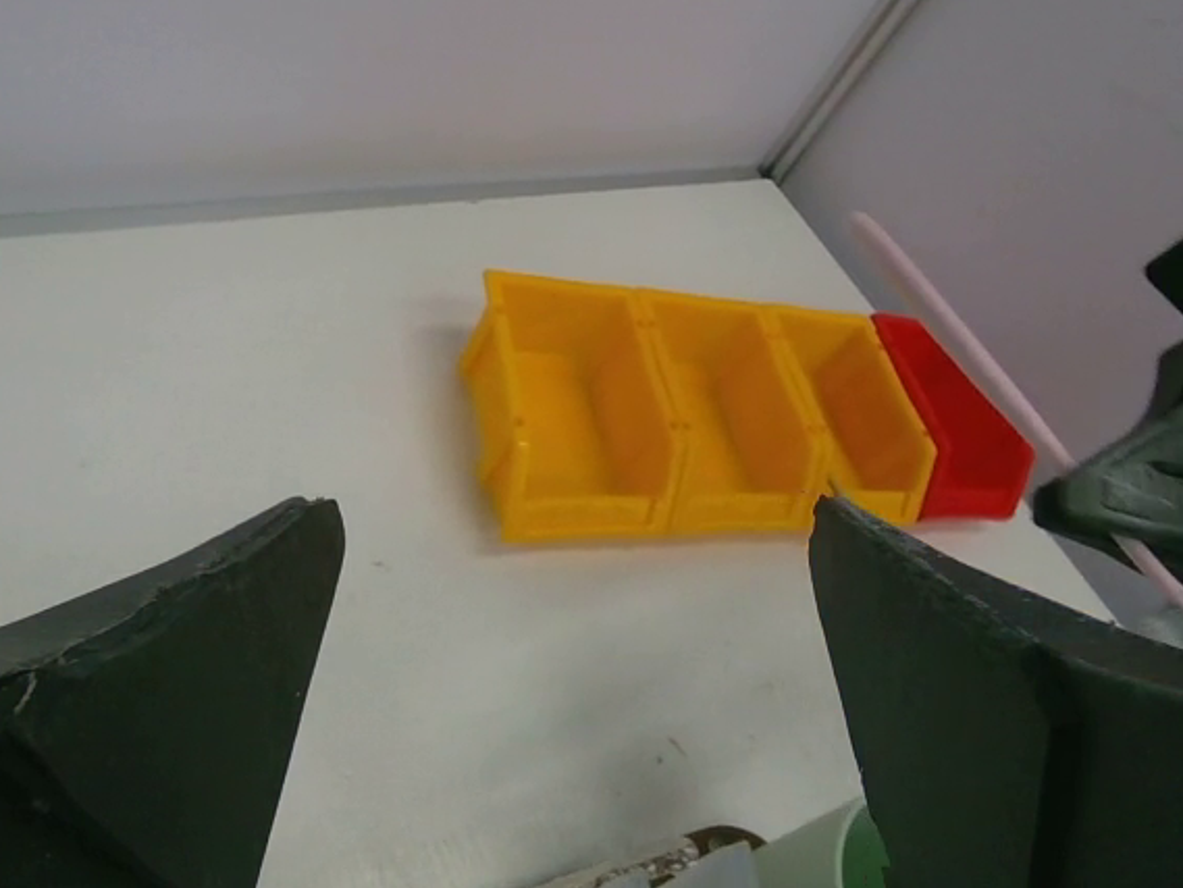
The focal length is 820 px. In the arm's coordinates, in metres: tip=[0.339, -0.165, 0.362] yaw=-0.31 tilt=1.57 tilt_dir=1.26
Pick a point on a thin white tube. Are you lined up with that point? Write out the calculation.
Thin white tube: pixel (1161, 581)
Where the gripper would land, going straight down: (304, 863)
Offset right in the image ≈ 0.221 m
Offset up in the image ≈ 0.047 m
Image right, in the arm's axes = (cos(yaw), sin(yaw)) = (cos(-0.31), sin(-0.31)) = (0.952, -0.305)
Image up, in the arm's axes = (-sin(yaw), cos(yaw)) = (0.305, 0.952)
Move = offset right · image right + offset up · image up = 0.221 · (0.952, -0.305) + 0.047 · (0.305, 0.952) = (0.225, -0.023) m
New position = tip + move = (0.339, -0.165) + (0.225, -0.023) = (0.564, -0.188) m
Length of the move = √(0.225² + (-0.023)²) = 0.226 m
Lined up (within 0.02 m)? 0.226 ≥ 0.02, so no
